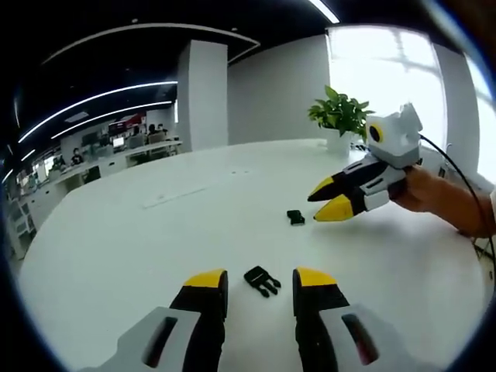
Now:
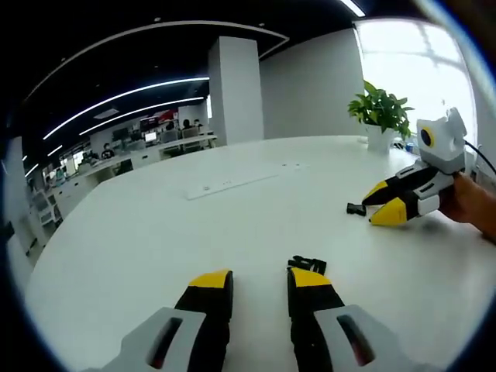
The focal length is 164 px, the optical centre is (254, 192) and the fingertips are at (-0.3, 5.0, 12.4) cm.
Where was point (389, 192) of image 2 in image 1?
[336, 188]
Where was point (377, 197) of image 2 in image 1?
[323, 193]
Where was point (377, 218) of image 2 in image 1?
[322, 215]
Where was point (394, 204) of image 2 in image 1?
[339, 200]
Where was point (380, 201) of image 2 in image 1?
[327, 196]
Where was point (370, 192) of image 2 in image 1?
[315, 189]
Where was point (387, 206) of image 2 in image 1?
[332, 203]
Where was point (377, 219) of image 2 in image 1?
[321, 216]
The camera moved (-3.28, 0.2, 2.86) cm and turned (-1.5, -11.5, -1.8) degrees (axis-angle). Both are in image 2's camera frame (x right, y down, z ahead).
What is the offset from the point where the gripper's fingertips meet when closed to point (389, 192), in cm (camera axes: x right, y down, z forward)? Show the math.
Same point in image 1: (336, 188)
Lens distortion: too large to triangulate
Estimated depth ≈ 17.1 cm
Right of the camera ≈ 18.8 cm
Down from the camera ≈ 0.0 cm
From the fingertips = (right, down, depth) − fingertips = (18.8, 0.0, 17.1) − (-0.3, 5.0, 12.4) = (19.1, -5.0, 4.7) cm
Between the fingers? no
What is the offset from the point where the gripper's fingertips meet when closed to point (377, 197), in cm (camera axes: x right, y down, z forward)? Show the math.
Same point in image 1: (323, 193)
Lens distortion: too large to triangulate
Estimated depth ≈ 18.1 cm
Right of the camera ≈ 17.2 cm
Down from the camera ≈ 0.7 cm
From the fingertips = (right, down, depth) − fingertips = (17.2, 0.7, 18.1) − (-0.3, 5.0, 12.4) = (17.5, -4.3, 5.7) cm
Between the fingers? no
